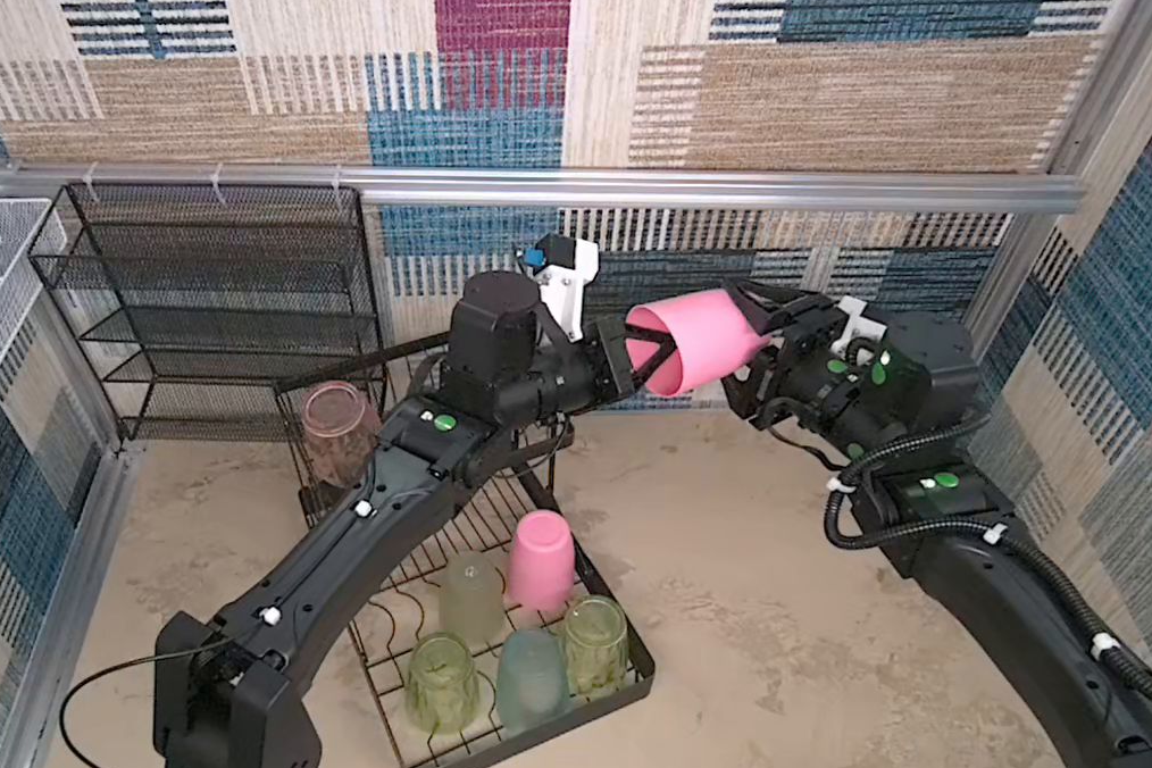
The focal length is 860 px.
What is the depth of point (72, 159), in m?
0.950
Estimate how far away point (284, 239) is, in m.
1.040
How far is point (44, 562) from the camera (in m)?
1.091
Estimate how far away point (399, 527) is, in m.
0.578
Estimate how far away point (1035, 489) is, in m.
1.064
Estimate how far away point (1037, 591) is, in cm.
52.4
